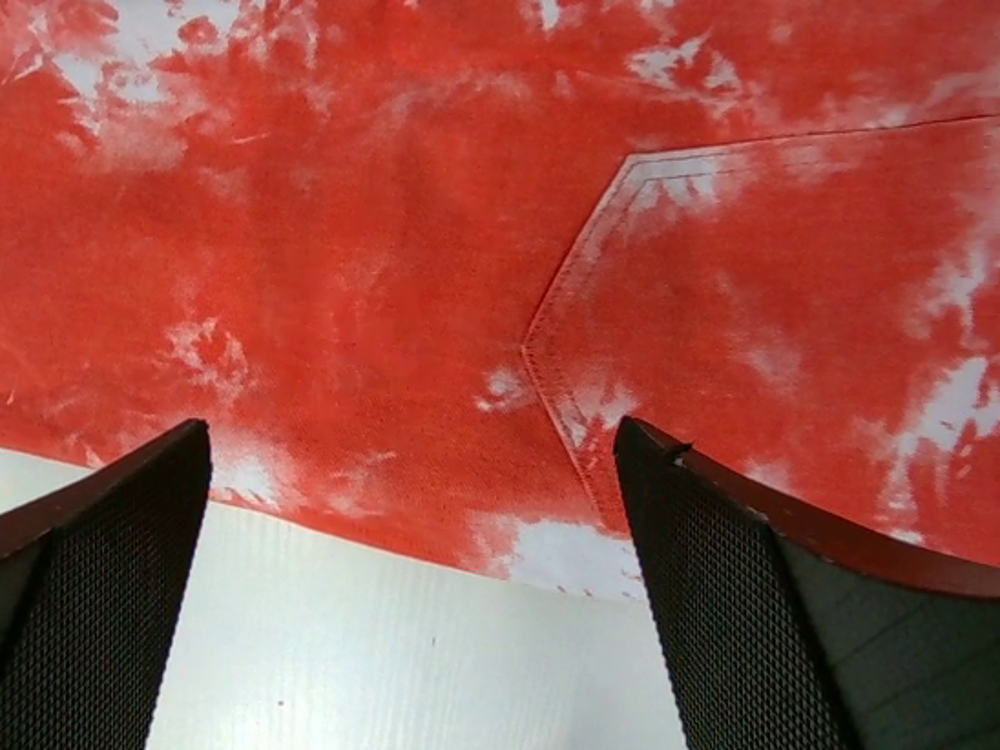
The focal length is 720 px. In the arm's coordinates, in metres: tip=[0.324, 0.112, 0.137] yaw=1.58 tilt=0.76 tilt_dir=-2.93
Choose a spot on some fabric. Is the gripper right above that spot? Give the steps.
Fabric: at (398, 194)
Going straight down, the gripper lands at: (464, 364)
Error right in the picture ~ -0.023 m
Error up in the picture ~ 0.057 m
Picture right, in the arm's axes = (cos(yaw), sin(yaw)) = (cos(1.58), sin(1.58)) = (-0.009, 1.000)
Picture up, in the arm's axes = (-sin(yaw), cos(yaw)) = (-1.000, -0.009)
Move = error right * picture right + error up * picture up = -0.023 * (-0.009, 1.000) + 0.057 * (-1.000, -0.009) = (-0.057, -0.024) m
New position = tip + move = (0.324, 0.112) + (-0.057, -0.024) = (0.267, 0.088) m
Length of the move = sqrt((-0.057)**2 + (-0.024)**2) = 0.062 m
Lined up (within 0.02 m)? 0.062 >= 0.02, so no
